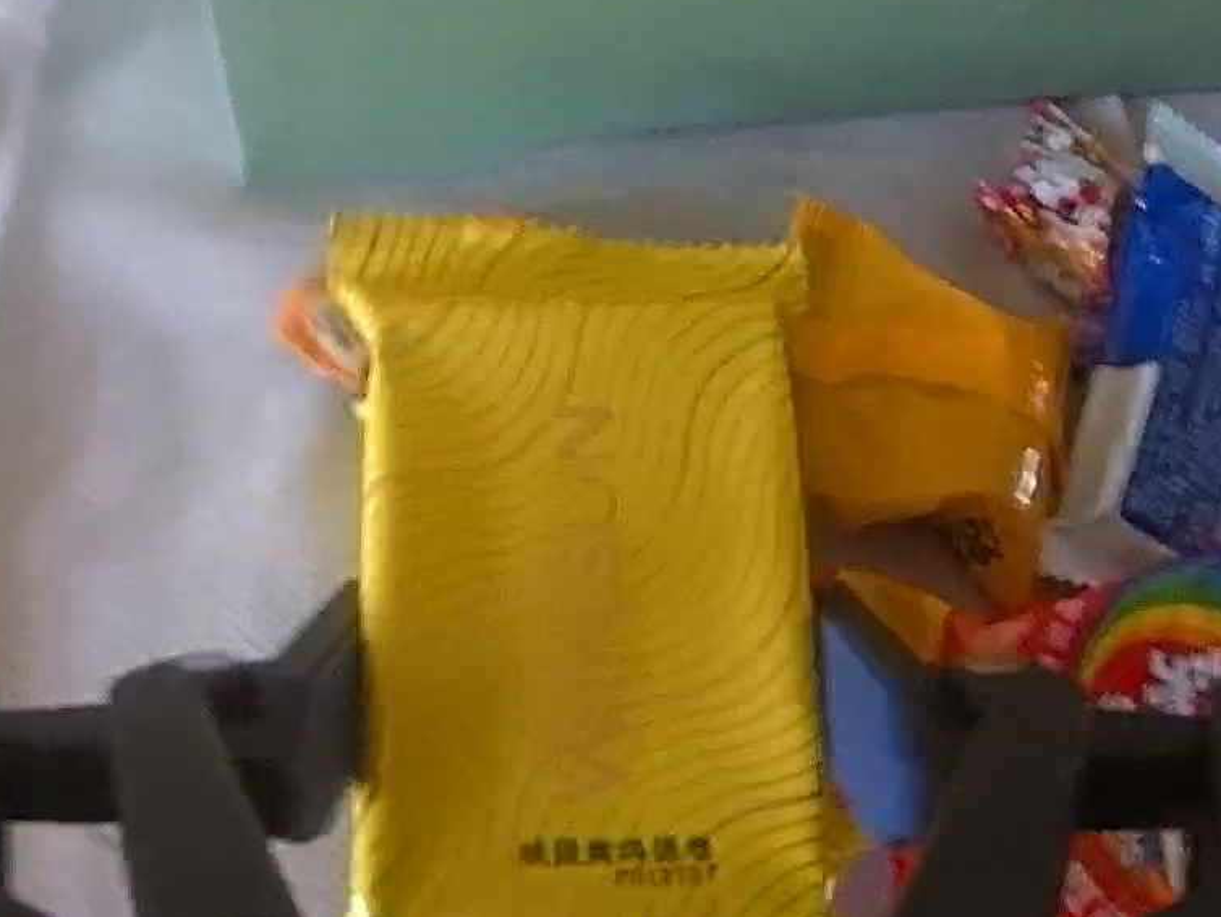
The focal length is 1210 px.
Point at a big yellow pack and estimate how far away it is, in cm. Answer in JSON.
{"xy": [590, 752], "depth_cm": 13.0}
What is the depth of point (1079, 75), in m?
0.244
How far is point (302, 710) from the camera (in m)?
0.104
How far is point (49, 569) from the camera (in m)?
0.175
